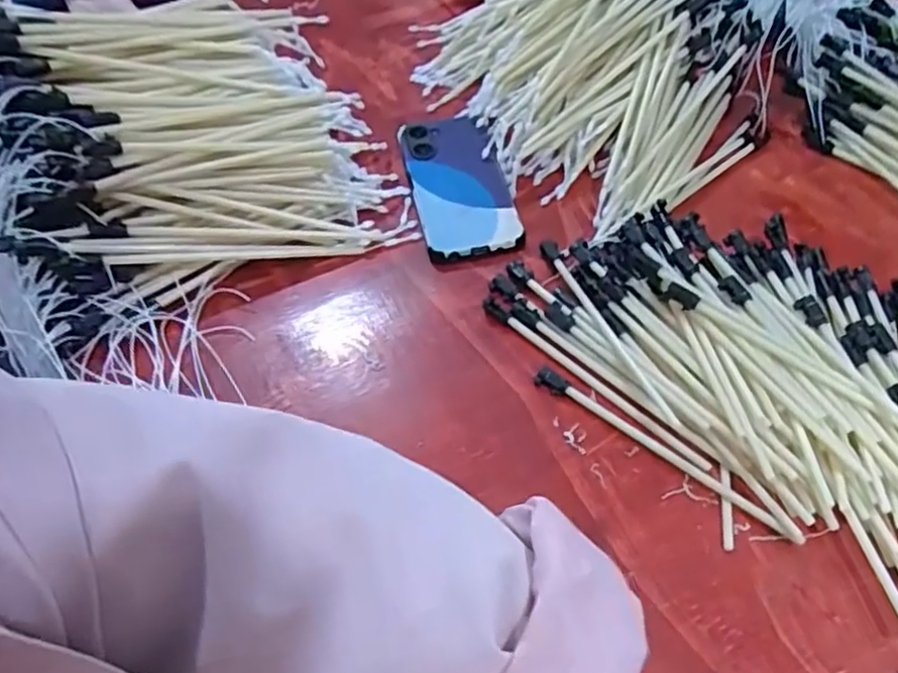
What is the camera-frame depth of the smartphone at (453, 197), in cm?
53.5
